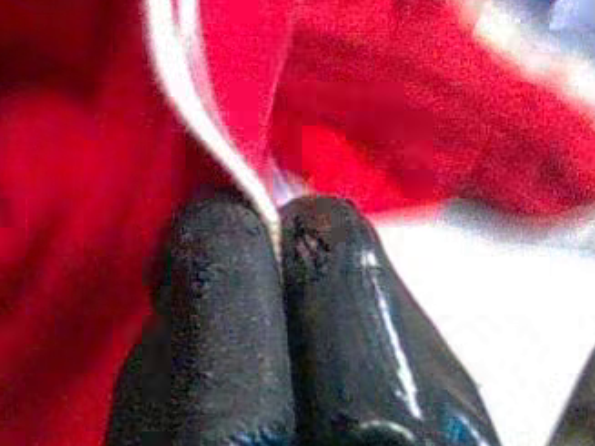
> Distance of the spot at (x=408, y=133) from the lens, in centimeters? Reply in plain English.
Maybe 51.7cm.
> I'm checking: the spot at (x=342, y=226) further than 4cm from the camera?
yes
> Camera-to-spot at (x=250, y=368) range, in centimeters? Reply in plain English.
It's 6.2cm away.
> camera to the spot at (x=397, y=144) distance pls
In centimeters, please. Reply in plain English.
51.7cm or so.
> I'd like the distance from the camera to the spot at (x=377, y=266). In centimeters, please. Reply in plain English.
I'd estimate 7.4cm.
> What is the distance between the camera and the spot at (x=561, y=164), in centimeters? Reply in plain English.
Roughly 57.2cm from the viewpoint.
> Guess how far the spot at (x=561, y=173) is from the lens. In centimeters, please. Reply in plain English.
About 57.5cm.
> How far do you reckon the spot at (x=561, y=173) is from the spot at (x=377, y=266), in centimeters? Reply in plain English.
That's roughly 53.6cm.
